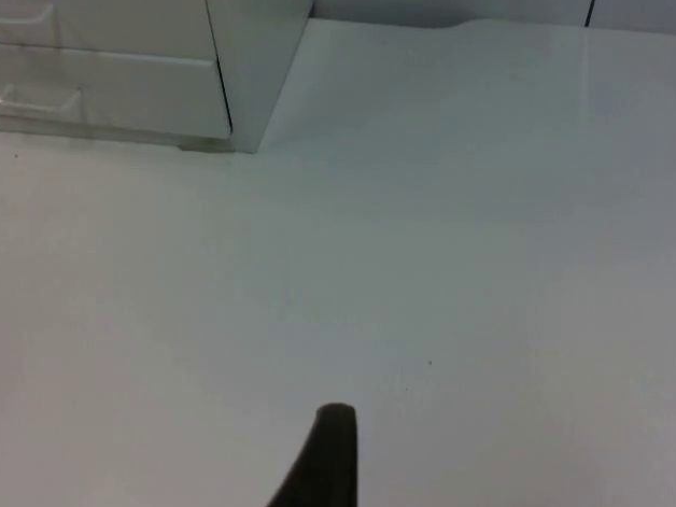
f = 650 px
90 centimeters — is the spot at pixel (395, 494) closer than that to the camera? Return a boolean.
true

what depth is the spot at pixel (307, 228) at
52.8 centimeters

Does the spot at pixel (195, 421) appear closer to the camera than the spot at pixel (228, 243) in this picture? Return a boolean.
true

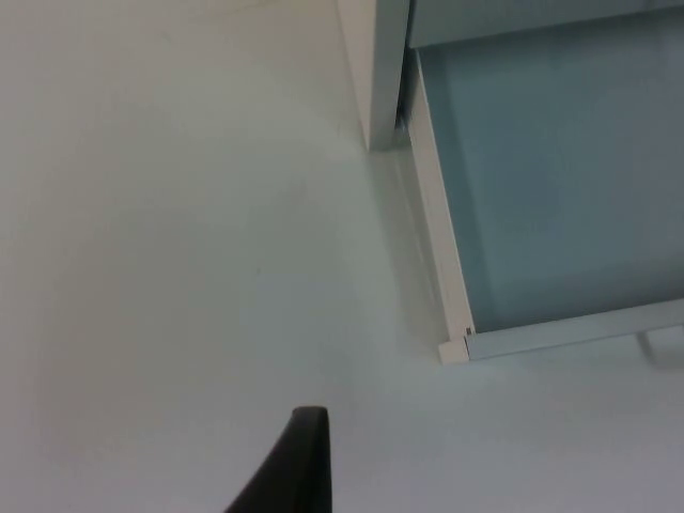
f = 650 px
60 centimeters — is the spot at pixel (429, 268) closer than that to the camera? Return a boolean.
true

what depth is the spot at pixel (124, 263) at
39.9 centimeters

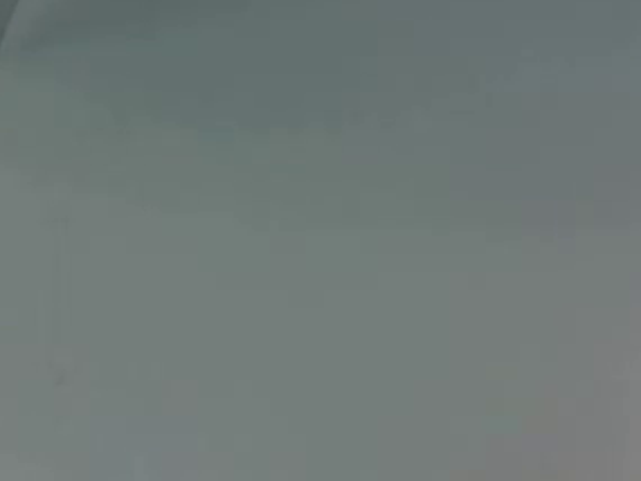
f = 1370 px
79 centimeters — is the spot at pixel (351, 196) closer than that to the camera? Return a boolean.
true

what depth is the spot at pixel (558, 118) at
57.5 centimeters

